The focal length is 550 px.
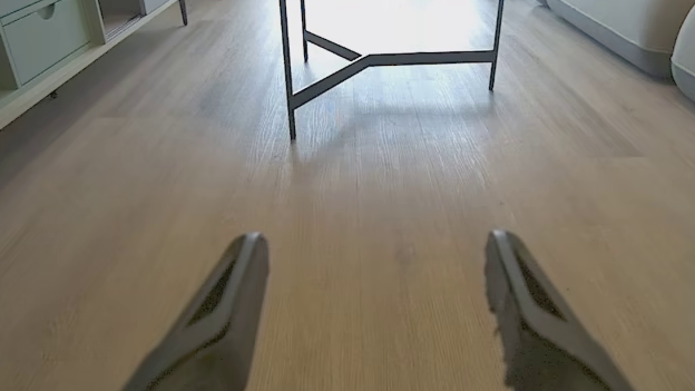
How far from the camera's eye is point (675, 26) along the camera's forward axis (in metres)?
1.604

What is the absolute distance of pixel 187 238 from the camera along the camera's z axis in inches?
42.93

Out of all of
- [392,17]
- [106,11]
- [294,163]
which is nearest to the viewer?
[294,163]

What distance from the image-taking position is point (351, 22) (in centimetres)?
250.7

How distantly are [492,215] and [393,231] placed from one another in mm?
211

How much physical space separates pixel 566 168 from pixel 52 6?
4.392ft

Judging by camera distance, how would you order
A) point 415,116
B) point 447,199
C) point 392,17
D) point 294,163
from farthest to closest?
point 392,17 → point 415,116 → point 294,163 → point 447,199

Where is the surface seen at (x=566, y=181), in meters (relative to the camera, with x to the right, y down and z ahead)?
(0.498, -0.033, 1.204)

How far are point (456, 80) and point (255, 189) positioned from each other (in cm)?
87.0

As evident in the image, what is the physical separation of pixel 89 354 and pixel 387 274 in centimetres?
47.9

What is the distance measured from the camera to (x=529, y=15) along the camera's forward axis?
2.531 meters

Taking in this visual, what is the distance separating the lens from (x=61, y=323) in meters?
0.910

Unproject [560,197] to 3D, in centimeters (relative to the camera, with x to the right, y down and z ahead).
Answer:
(46.2, 0.5, 114.8)

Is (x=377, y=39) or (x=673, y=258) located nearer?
(x=673, y=258)

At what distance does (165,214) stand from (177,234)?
0.295ft

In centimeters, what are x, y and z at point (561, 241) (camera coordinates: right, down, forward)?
(41.0, 8.8, 101.6)

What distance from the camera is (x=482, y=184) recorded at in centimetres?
121.4

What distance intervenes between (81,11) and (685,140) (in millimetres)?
1678

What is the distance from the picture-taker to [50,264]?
3.435 feet

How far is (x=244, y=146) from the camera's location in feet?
4.691

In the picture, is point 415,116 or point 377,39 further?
point 377,39

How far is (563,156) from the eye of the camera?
1309 millimetres

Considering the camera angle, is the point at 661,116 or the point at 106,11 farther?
the point at 106,11
